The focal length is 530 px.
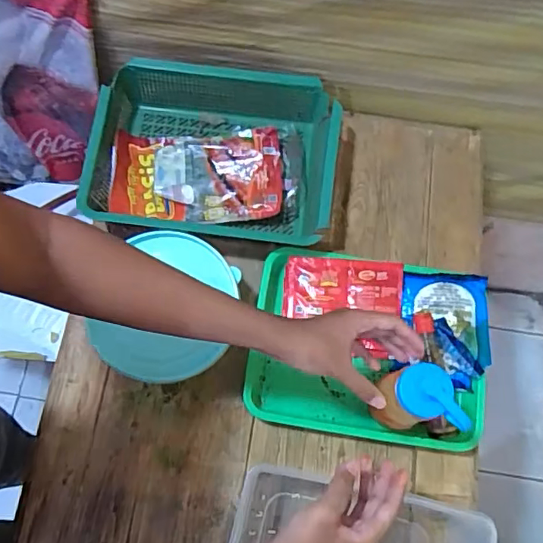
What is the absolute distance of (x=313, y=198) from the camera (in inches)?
33.08

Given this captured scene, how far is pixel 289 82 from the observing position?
2.692ft

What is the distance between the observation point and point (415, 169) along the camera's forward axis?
2.875 ft

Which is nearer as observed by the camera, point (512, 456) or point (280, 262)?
point (280, 262)

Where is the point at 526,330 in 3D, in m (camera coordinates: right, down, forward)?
(0.760, 0.175, 1.593)

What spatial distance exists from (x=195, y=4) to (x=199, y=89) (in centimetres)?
14.4

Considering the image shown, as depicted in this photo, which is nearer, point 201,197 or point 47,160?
point 201,197

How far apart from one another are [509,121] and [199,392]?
660 millimetres

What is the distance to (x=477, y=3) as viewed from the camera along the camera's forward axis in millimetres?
668

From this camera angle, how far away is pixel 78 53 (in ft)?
2.800

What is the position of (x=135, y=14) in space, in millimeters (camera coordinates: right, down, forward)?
(-196, -370, 770)

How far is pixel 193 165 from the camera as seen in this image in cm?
84.8

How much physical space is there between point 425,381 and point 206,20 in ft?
1.856

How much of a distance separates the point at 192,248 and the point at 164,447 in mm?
273

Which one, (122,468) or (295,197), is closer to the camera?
(122,468)

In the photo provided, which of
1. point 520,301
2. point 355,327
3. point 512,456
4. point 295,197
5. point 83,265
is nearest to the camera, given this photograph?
point 83,265

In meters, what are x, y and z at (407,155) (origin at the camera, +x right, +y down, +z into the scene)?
(0.225, -0.192, 0.883)

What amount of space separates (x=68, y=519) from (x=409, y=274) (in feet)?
1.848

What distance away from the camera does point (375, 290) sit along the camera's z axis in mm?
764

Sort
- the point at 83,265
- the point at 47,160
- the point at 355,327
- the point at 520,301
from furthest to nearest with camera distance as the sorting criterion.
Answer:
the point at 520,301
the point at 47,160
the point at 355,327
the point at 83,265

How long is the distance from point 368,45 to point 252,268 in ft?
1.202

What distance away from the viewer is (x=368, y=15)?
709 millimetres

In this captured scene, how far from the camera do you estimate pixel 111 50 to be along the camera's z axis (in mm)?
849
